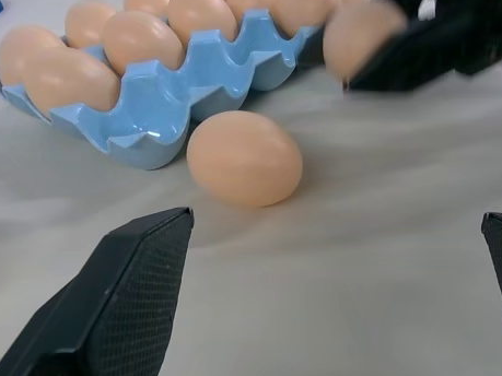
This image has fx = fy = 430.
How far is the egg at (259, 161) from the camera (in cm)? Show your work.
Physical size ≈ 4.8 cm
Edge pixels: (188, 147), (302, 170)
Apparent size = √((302 − 188)² + (170 − 147)²) = 116 px
Depth = focal length × physical size ÷ apparent size = 430 × 4.8 ÷ 116 = 17.8 cm
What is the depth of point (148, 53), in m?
0.23
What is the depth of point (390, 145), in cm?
22.7
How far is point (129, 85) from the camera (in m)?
0.21
